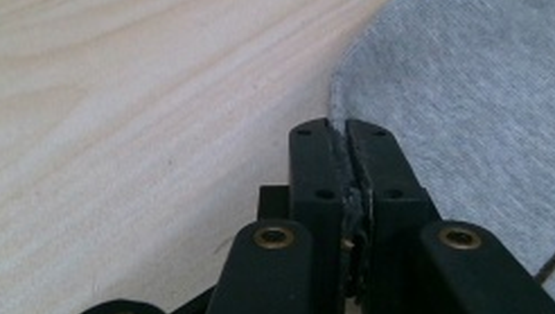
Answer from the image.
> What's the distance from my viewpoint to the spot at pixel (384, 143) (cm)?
About 9.7cm
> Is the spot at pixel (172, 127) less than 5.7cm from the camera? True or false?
False
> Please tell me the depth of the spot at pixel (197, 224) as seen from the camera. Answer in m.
About 0.123m
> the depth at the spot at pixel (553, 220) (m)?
About 0.109m
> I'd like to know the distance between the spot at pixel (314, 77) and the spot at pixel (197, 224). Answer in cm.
About 5.5cm
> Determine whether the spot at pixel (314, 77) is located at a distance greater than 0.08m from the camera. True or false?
True
